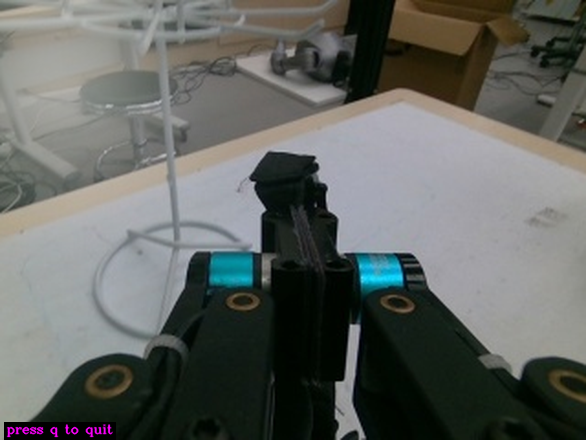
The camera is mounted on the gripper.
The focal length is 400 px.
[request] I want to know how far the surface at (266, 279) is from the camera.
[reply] about 89 mm
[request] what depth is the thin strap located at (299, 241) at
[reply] about 101 mm
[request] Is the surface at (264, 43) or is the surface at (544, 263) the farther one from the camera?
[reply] the surface at (264, 43)
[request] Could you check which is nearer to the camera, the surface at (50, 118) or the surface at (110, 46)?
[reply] the surface at (110, 46)
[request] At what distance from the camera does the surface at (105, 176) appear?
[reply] about 1619 mm
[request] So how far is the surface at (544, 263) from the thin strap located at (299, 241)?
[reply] about 378 mm
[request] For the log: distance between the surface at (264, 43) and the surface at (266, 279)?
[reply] about 3443 mm
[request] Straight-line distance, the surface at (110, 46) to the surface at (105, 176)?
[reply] about 614 mm
